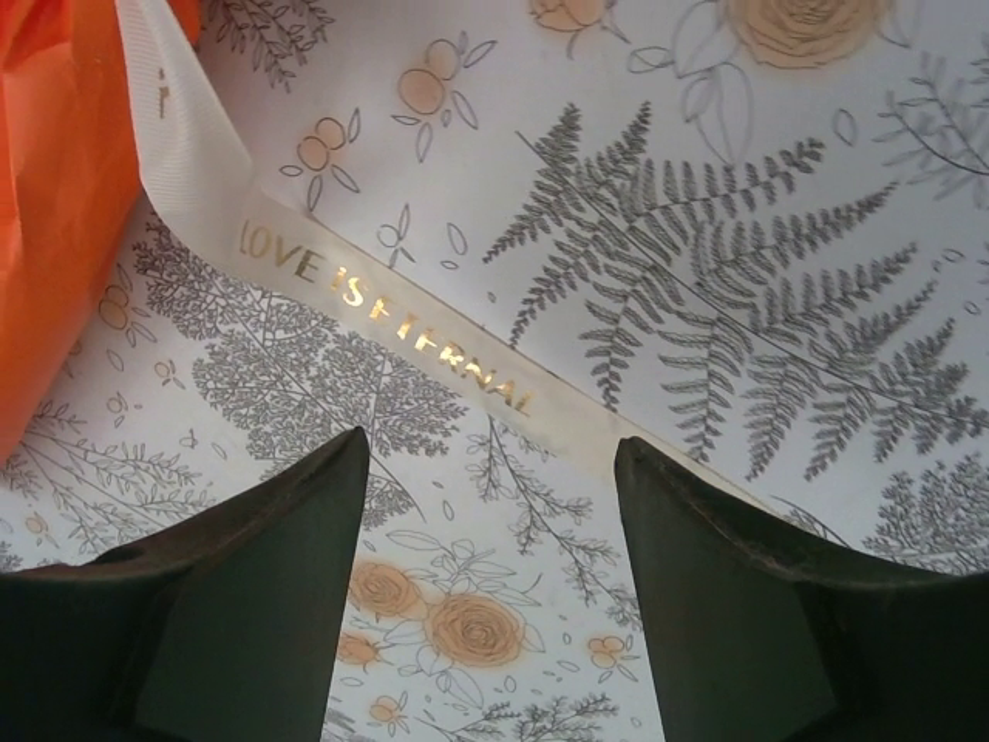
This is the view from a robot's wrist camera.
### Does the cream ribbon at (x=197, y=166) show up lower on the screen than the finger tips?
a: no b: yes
a

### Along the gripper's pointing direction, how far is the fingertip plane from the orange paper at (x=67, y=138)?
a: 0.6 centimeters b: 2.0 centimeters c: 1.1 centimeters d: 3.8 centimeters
d

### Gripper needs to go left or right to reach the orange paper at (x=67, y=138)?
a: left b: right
a

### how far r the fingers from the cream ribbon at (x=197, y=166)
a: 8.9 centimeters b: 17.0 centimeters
a

